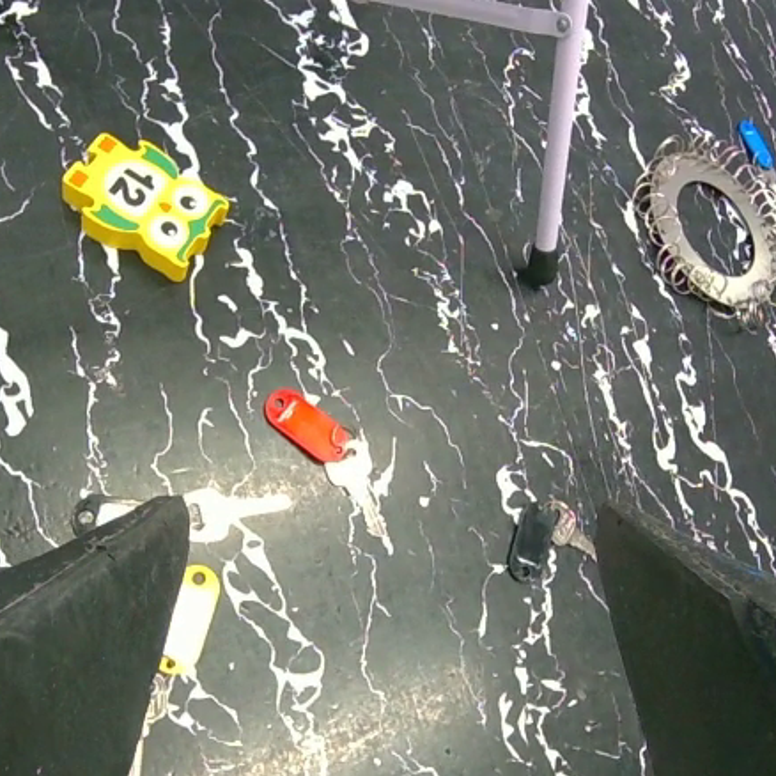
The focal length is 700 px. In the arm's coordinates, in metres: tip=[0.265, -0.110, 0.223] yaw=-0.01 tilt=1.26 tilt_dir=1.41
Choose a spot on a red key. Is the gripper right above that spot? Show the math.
Red key: at (293, 415)
Spot straight below the gripper: (211, 603)
Gap right in the picture ≈ 0.032 m
Gap up in the picture ≈ 0.097 m
Picture right, in the arm's axes = (cos(yaw), sin(yaw)) = (cos(-0.01), sin(-0.01)) = (1.000, -0.010)
Picture up, in the arm's axes = (-sin(yaw), cos(yaw)) = (0.010, 1.000)
Move = gap right × picture right + gap up × picture up = 0.032 × (1.000, -0.010) + 0.097 × (0.010, 1.000) = (0.033, 0.097) m
Target = tip + move = (0.265, -0.110) + (0.033, 0.097) = (0.298, -0.013) m
Length of the move = √(0.033² + 0.097²) = 0.102 m
Lined up (within 0.02 m)? 0.102 ≥ 0.02, so no
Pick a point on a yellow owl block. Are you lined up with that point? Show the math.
Yellow owl block: at (135, 202)
Spot straight below the gripper: (211, 603)
Gap right in the picture ≈ -0.061 m
Gap up in the picture ≈ 0.188 m
Picture right, in the arm's axes = (cos(yaw), sin(yaw)) = (cos(-0.01), sin(-0.01)) = (1.000, -0.010)
Picture up, in the arm's axes = (-sin(yaw), cos(yaw)) = (0.010, 1.000)
Move = gap right × picture right + gap up × picture up = -0.061 × (1.000, -0.010) + 0.188 × (0.010, 1.000) = (-0.059, 0.189) m
Target = tip + move = (0.265, -0.110) + (-0.059, 0.189) = (0.206, 0.079) m
Length of the move = √((-0.059)² + 0.189²) = 0.198 m
Lined up (within 0.02 m)? 0.198 ≥ 0.02, so no
